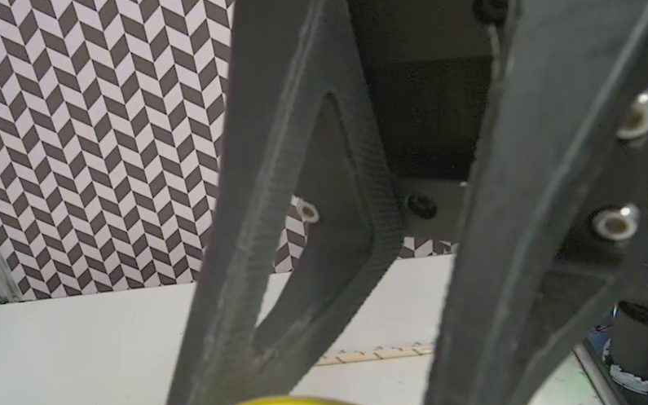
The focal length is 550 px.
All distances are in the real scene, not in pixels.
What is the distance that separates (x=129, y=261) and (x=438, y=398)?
76.1 centimetres

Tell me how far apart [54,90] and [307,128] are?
673 millimetres

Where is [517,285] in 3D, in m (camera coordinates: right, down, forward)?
(0.024, 0.010, 0.069)

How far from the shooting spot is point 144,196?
731 millimetres

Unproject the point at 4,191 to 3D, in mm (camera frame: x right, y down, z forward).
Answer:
(-439, -12, 722)

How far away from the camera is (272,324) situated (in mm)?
110

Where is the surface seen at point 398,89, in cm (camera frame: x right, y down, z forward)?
(1.7, -2.3, 12.8)

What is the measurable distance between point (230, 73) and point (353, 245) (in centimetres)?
4.9

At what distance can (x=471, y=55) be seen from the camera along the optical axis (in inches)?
4.36

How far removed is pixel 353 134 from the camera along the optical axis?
0.404 feet

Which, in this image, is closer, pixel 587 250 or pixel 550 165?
pixel 550 165

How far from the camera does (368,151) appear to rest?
0.130m

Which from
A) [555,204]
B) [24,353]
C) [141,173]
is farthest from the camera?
[141,173]

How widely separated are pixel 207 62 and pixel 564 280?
615 mm

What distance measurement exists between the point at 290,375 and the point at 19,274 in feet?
2.625

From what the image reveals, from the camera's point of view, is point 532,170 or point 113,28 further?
point 113,28

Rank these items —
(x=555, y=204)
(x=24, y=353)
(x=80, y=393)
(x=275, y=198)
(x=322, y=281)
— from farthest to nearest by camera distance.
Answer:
(x=24, y=353)
(x=80, y=393)
(x=322, y=281)
(x=275, y=198)
(x=555, y=204)

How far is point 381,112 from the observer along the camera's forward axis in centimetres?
13.3

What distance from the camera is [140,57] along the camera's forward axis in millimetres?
666

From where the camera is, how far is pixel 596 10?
79 mm

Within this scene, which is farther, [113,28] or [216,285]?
[113,28]

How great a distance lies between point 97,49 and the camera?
0.662 metres

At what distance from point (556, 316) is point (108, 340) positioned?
62.2 cm
